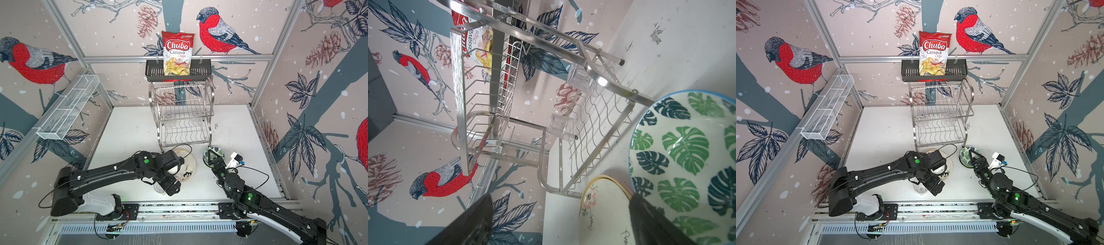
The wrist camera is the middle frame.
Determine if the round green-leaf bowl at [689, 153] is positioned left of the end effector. No
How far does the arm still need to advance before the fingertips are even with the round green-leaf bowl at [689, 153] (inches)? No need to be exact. 2 inches ahead.
